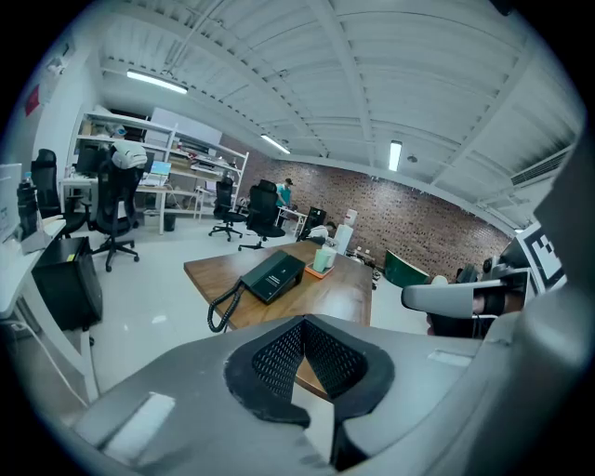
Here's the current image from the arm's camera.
**Question:** what depth is pixel (190, 287) at
**Answer:** 1.09 m

**Question:** Give the pixel coordinates of a phone.
**Answer:** (271, 276)

